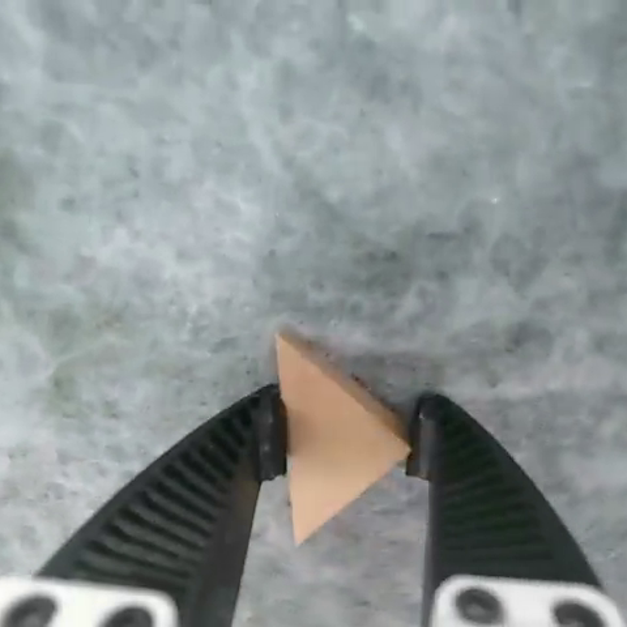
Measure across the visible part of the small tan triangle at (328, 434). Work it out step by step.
Physical span ≈ 2.3 cm
Opposite edges: (287, 438), (403, 427)
Span in the image = √((403 - 287)² + (438 - 427)²) = 117 px
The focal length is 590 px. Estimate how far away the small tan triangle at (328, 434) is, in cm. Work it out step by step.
Depth = focal length × physical span / span in the image = 590 × 2.3 / 117 = 11.6 cm
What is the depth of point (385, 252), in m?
0.11
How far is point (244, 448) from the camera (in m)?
0.10
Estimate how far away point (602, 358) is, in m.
0.12
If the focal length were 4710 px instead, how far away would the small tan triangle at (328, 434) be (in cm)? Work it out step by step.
Depth = focal length × physical span / span in the image = 4710 × 2.3 / 117 = 92.6 cm
